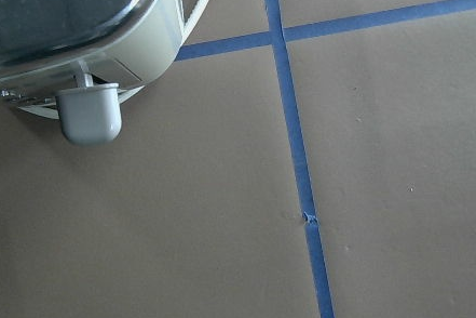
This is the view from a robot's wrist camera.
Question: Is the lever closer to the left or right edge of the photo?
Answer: left

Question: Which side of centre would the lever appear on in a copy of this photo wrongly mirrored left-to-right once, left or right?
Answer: right

